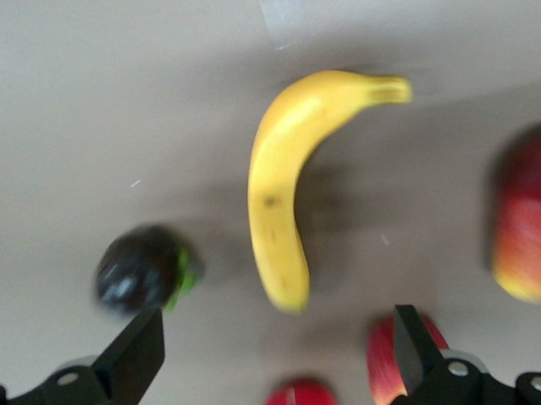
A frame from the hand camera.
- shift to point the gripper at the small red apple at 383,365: Right by 6.6 cm, down by 9.2 cm
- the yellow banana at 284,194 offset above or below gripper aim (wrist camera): Up by 3.7 cm
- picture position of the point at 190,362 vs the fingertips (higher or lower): Lower
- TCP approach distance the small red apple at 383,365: 11.1 cm
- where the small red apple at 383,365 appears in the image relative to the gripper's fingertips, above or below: Below
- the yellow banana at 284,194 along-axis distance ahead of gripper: 9.0 cm
